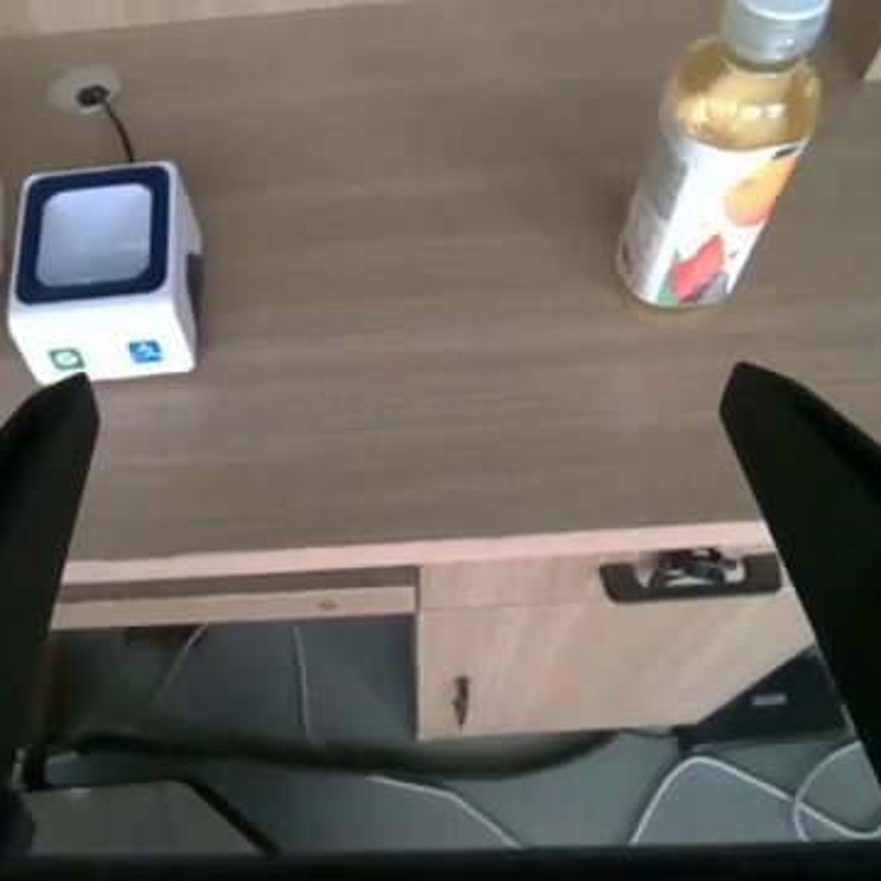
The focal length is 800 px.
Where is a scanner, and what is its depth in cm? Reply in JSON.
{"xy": [106, 270], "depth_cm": 44.4}
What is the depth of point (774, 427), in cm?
11.1
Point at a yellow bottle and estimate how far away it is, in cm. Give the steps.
Pixel: (713, 160)
Edge pixels: (658, 129), (795, 168)
Span in the image = sqrt((795 - 658)^2 + (168 - 129)^2) = 142 px
Physical span: about 6.6 cm
Distance from the camera = focal length * physical span / span in the image = 800 * 6.6 / 142 = 37.2 cm
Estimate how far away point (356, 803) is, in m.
1.00
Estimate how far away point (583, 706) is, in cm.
83.2
